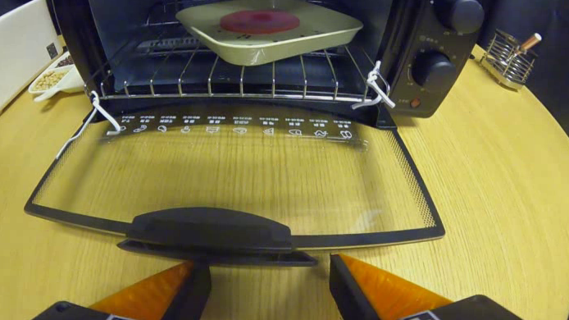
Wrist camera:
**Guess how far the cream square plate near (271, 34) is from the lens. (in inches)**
Roughly 7.6 inches

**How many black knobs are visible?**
There are two black knobs.

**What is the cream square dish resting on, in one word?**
Rack

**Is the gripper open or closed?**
It is open

